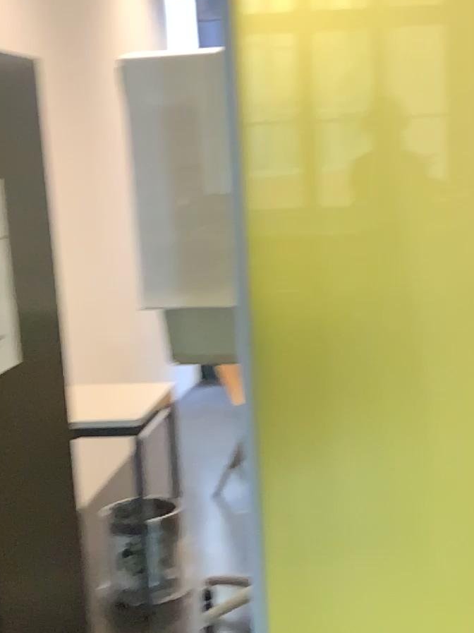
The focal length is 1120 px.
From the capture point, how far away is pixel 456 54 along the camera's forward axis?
3070 millimetres

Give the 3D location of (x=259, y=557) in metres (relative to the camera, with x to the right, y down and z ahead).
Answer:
(0.07, 0.73, 3.38)

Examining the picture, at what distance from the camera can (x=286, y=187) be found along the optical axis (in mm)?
3193

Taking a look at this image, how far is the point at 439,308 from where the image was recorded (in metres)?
3.18

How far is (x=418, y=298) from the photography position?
3.19 metres

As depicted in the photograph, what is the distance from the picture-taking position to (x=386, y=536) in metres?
3.31

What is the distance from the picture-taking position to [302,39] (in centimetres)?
312

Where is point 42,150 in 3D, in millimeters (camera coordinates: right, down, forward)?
(-677, -582, 4060)

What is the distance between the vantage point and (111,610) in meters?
4.08

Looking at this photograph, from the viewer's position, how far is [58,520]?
10.1 ft

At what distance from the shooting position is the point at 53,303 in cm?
314

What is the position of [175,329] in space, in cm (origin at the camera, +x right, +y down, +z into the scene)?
(-21, 5, 391)
